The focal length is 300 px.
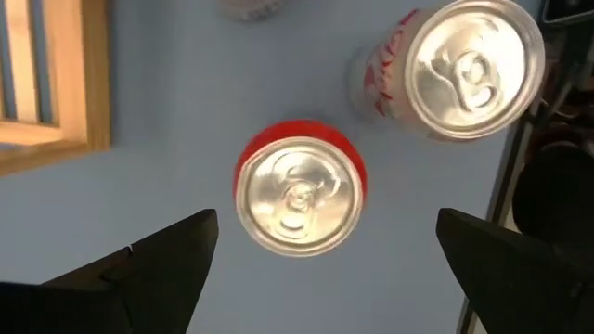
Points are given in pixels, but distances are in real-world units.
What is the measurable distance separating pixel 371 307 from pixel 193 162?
0.706 ft

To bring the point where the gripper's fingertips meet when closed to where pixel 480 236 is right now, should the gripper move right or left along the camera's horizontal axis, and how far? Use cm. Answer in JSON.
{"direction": "right", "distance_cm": 4.1}

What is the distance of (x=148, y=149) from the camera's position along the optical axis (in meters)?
0.25

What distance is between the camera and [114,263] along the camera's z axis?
2.58 inches

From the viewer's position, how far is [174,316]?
7.8 cm

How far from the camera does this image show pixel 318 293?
11.14 inches

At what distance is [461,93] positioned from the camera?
0.443 feet

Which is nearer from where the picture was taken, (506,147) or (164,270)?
(164,270)

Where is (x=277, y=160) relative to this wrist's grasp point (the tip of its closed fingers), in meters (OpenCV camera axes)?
(-0.020, -0.023, 0.025)

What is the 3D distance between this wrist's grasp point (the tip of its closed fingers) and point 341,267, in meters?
0.19

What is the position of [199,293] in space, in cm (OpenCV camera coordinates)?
(-3.1, 3.8, 9.3)

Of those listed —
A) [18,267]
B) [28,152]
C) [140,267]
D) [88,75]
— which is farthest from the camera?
[18,267]

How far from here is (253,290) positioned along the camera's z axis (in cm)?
27.7

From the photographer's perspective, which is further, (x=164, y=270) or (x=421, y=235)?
(x=421, y=235)

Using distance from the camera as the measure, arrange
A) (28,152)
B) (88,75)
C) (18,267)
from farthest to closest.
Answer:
(18,267)
(88,75)
(28,152)

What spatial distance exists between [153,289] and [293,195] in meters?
0.08

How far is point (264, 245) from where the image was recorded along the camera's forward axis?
0.455 feet

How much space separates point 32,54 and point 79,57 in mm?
57

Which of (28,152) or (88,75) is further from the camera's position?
(88,75)

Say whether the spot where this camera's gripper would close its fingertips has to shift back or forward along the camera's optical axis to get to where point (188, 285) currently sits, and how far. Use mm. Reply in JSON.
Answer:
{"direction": "back", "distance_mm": 25}

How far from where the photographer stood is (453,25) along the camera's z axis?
0.13m

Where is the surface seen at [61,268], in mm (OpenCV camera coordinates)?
(-209, 87, 261)

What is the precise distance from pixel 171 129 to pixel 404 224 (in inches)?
8.70

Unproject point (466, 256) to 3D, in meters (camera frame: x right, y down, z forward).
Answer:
(0.051, 0.026, 0.090)

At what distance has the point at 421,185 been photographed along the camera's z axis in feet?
0.89

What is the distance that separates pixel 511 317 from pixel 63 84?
27.6 cm

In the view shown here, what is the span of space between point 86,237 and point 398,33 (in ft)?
0.94
